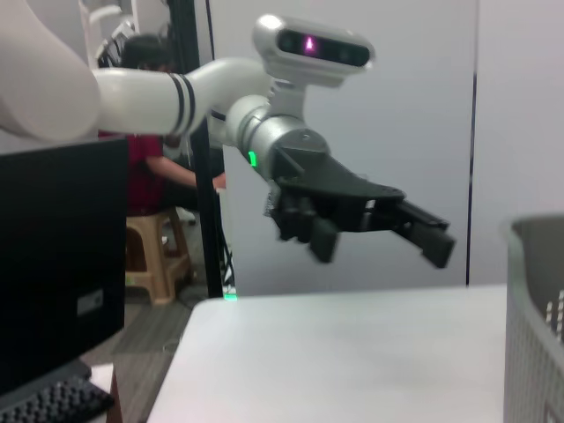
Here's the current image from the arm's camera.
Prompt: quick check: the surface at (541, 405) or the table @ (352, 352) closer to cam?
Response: The surface at (541, 405)

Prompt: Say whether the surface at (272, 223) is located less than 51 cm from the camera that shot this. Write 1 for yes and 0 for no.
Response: 0

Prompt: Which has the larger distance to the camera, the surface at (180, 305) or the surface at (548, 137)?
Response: The surface at (180, 305)

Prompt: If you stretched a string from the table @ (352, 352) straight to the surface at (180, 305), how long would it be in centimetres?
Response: ~188.5 cm

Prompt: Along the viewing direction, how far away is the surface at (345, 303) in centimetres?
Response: ~72.9 cm

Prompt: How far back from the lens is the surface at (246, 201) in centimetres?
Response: ~83.4 cm

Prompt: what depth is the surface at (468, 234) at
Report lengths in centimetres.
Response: ~85.9 cm

